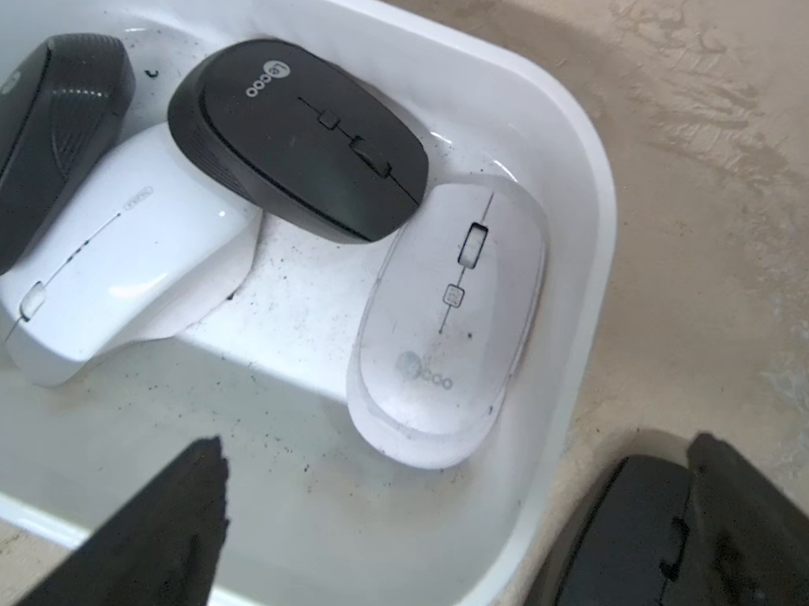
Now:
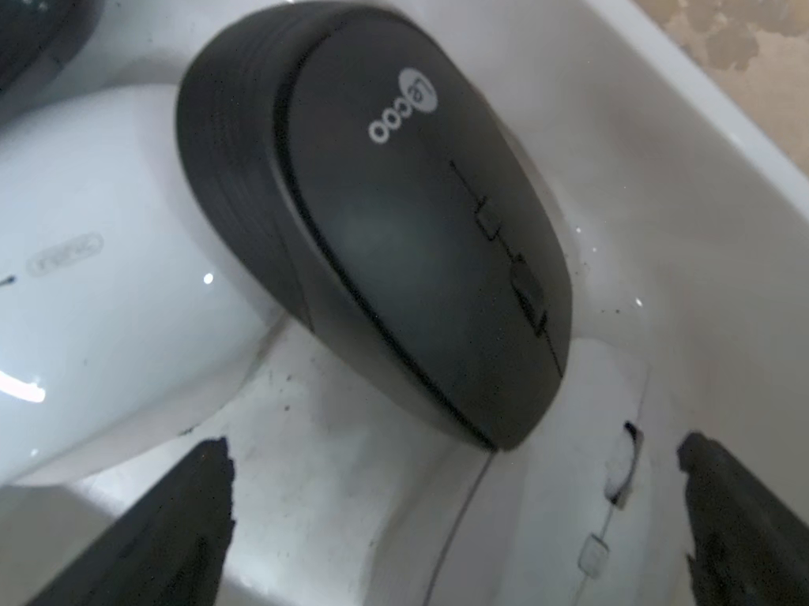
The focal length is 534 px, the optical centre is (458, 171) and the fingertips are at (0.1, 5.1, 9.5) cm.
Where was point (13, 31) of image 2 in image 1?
[92, 107]
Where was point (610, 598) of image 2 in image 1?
[470, 317]
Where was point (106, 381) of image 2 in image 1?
[168, 250]
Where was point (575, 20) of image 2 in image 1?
[339, 12]
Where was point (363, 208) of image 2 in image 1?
[252, 130]
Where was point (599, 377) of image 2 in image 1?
[453, 202]
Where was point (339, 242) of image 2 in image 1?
[245, 150]
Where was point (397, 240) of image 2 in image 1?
[277, 142]
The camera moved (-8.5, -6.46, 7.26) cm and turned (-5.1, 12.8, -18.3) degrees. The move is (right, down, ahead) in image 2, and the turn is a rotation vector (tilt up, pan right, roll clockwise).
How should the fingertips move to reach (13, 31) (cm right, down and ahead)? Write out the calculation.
In image 1: (92, 107)
Lens distortion: small
With the camera's turn undone = (92, 107) rotated by (5.1, -12.8, 18.3) degrees = (-71, -121)
Disparity in y = -121 - 31 = -152 px
Pixels from centre = -121 - 171 = -292 px
Depth = (focal length * move down - pixels from centre * move ahead) / disparity = (534 * (-6.46) - (-292) * 7.26) / (-152) = (-3449.64 - (-2119.92)) / (-152) = -1329.72 / (-152) = 8.7 cm
Right of the camera ~ -7.3 cm
Down from the camera ~ -2.1 cm
Offset = (right, down, depth) - fingertips = (-7.3, -2.1, 8.7) - (0.1, 5.1, 9.5) = (-7.4, -7.2, -0.8) cm
Between the fingers? no
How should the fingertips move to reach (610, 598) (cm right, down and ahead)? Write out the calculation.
In image 1: (470, 317)
Lens distortion: small
With the camera's turn undone = (470, 317) rotated by (5.1, -12.8, 18.3) degrees = (312, 248)
Disparity in y = 248 - 598 = -350 px
Pixels from centre = 248 - 171 = 77 px
Depth = (focal length * move down - pixels from centre * move ahead) / disparity = (534 * (-6.46) - 77 * 7.26) / (-350) = (-3449.64 - 559.02) / (-350) = -4008.66 / (-350) = 11.5 cm
Right of the camera ~ 3.3 cm
Down from the camera ~ 8.6 cm
Offset = (right, down, depth) - fingertips = (3.3, 8.6, 11.5) - (0.1, 5.1, 9.5) = (3.2, 3.5, 2.0) cm
Between the fingers? no
